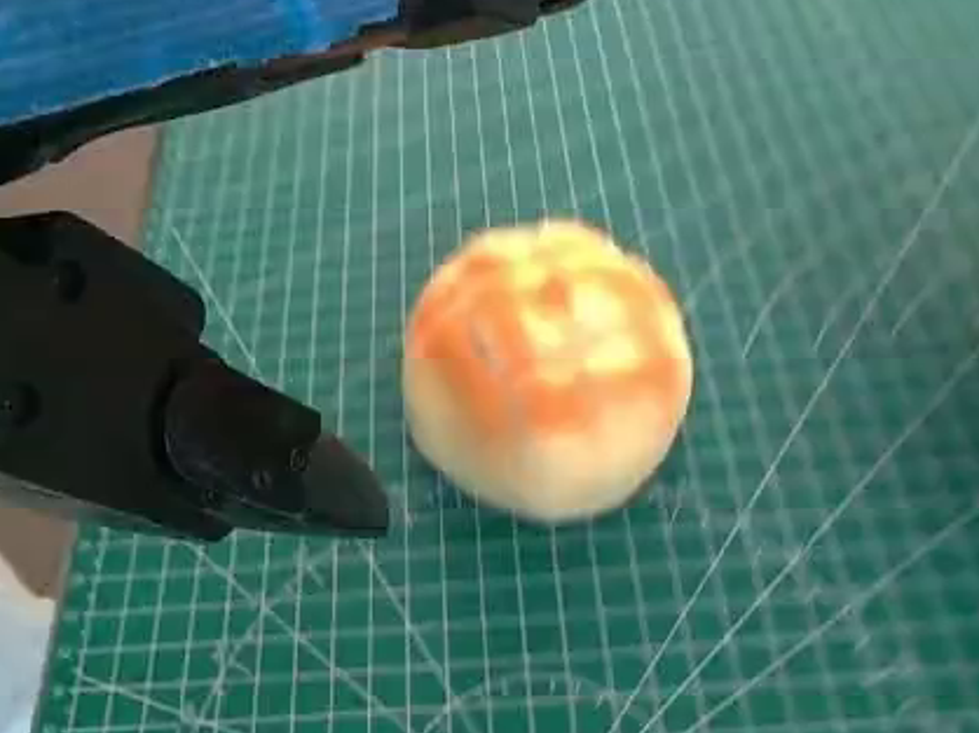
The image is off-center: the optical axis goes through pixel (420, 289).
Determine the vector, in inches, from the camera's origin to the round bun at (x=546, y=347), with components along x right, y down, z forward.
(1.2, 0.5, 8.7)
